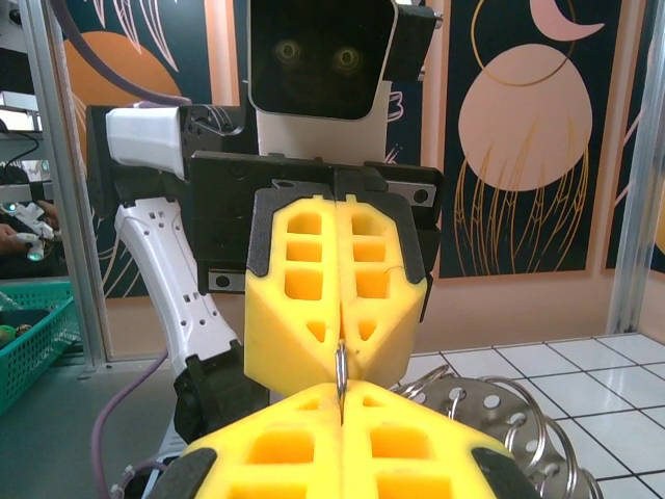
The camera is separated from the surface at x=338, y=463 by 6.0 centimetres.
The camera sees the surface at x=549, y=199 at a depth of 77.3 centimetres.
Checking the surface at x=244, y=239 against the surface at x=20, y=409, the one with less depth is the surface at x=244, y=239.
